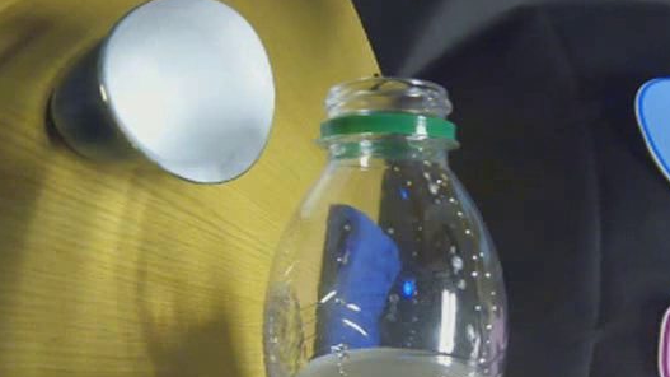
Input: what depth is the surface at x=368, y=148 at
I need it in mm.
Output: 102
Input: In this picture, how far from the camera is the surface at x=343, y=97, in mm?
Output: 108
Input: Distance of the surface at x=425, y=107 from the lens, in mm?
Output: 105
